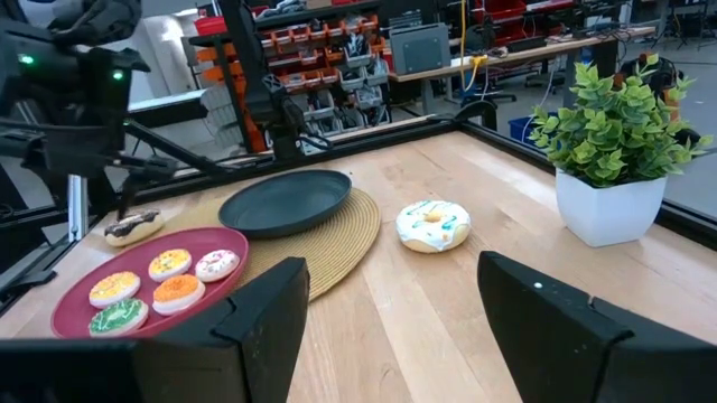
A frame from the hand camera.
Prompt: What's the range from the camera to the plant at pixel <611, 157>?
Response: 30.5 centimeters

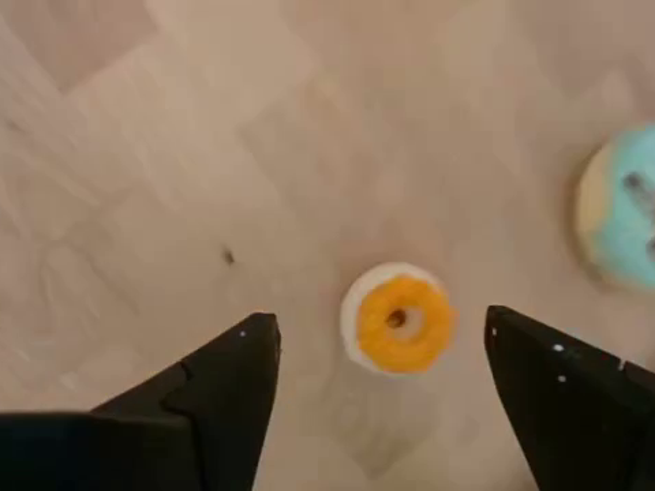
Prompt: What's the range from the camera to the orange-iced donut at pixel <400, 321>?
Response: 18.2 centimeters

